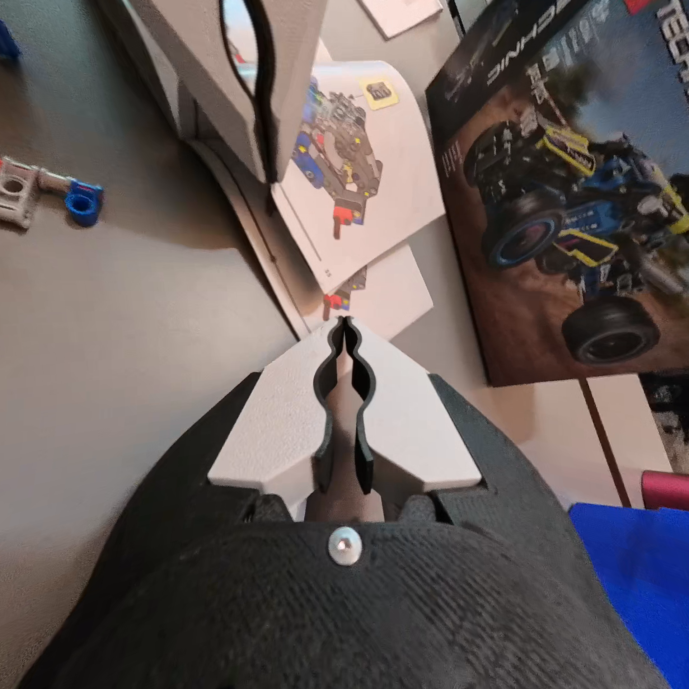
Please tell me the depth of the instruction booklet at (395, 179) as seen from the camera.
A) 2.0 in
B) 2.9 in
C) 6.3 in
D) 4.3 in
C

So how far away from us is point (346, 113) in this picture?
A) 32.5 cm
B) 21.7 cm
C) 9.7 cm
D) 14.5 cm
D

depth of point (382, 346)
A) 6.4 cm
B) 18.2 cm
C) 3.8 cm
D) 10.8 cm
D

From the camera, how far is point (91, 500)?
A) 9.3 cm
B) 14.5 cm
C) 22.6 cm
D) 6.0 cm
A

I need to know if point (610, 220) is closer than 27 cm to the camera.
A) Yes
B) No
A

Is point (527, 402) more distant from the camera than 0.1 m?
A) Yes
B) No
A

